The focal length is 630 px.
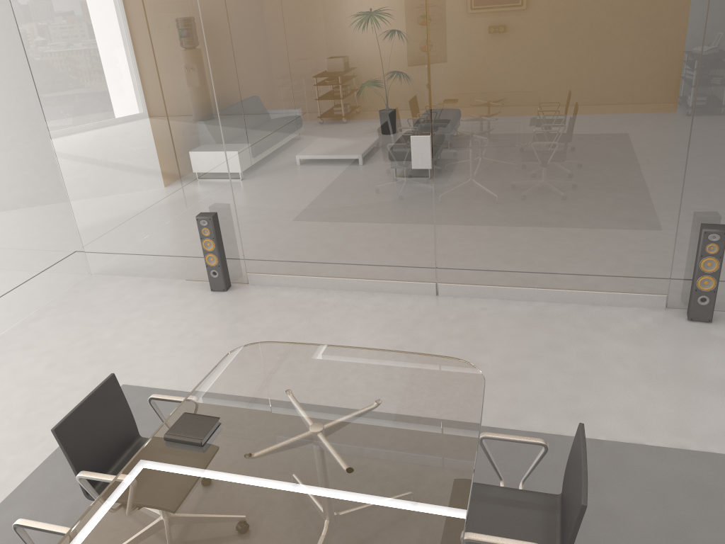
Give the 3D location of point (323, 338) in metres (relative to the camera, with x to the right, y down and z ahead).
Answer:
(-0.29, 0.49, 4.69)

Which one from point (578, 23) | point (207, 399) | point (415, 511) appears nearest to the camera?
point (415, 511)

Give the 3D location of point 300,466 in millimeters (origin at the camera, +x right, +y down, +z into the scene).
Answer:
(-240, 754, 2437)

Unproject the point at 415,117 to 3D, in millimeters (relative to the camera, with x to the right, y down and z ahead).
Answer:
(389, -1125, 4566)

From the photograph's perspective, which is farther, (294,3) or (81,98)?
(81,98)

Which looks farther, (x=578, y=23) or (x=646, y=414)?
(x=578, y=23)

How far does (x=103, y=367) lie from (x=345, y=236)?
2.09 metres

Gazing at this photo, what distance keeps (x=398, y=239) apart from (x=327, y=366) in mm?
2163

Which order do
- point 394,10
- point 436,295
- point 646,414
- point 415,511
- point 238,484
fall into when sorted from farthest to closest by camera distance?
1. point 436,295
2. point 394,10
3. point 646,414
4. point 238,484
5. point 415,511

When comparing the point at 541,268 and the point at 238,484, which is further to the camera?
the point at 541,268

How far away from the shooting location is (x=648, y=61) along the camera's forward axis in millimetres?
3999

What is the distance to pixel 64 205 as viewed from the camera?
228 inches

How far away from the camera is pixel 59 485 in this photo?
11.5 ft

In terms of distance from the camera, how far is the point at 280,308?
5182 millimetres

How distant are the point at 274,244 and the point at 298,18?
184 centimetres

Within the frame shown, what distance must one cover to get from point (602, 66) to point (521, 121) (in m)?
0.61

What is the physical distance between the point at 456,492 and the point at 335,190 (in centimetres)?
316

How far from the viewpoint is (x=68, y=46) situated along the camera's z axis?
5.12 meters

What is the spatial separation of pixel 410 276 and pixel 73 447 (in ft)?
9.89

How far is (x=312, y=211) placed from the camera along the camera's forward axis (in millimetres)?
5140

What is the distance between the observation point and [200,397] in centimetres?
291

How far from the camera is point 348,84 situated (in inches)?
181

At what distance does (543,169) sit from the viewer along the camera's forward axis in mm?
4476
